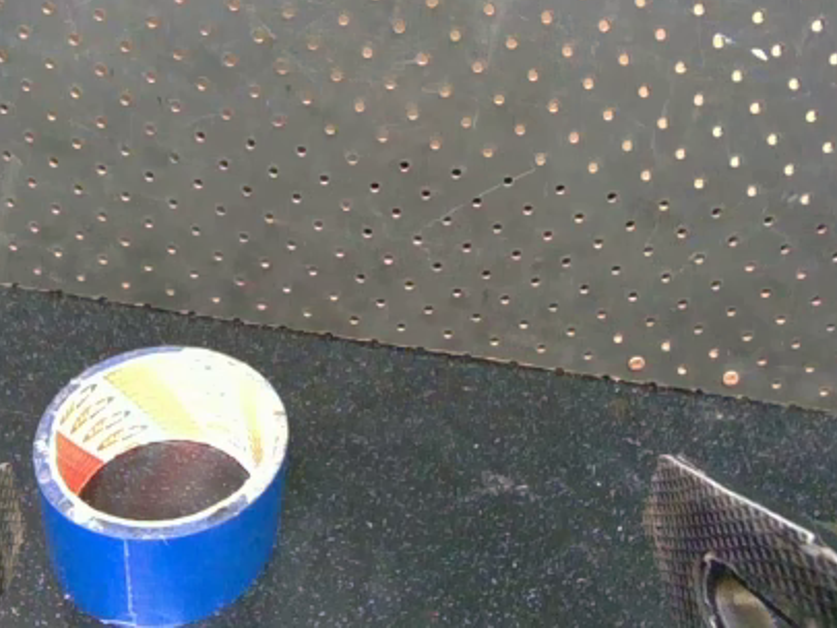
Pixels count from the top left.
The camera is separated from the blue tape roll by 8.3 in.
